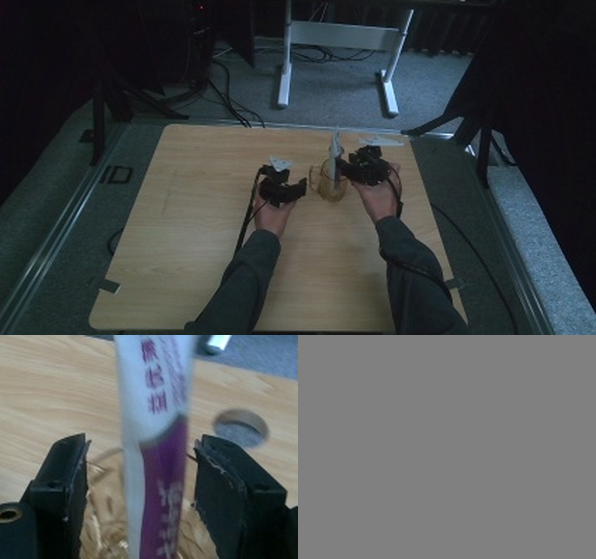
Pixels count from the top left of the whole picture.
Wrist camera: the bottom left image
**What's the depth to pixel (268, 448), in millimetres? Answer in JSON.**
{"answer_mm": 304}

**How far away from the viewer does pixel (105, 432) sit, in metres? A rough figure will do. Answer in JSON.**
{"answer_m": 0.32}

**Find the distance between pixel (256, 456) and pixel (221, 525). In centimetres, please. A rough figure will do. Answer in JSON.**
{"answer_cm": 23}

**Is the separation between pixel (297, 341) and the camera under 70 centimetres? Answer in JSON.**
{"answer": false}

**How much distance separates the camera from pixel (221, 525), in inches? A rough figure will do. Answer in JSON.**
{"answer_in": 3}

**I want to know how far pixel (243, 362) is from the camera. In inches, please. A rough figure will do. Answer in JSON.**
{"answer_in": 52}

